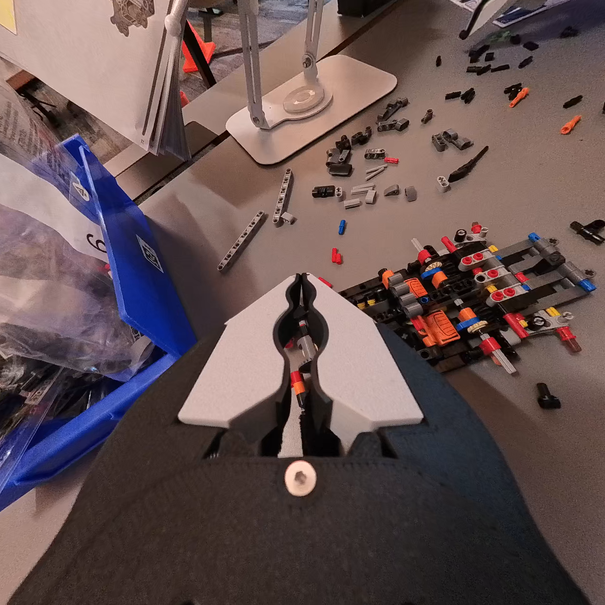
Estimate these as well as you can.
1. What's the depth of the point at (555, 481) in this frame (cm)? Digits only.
14.7
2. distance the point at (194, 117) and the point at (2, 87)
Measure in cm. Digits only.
32.7
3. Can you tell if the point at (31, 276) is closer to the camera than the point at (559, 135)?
Yes
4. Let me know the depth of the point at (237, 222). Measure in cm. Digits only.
30.7
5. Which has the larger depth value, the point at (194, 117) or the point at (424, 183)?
point at (194, 117)
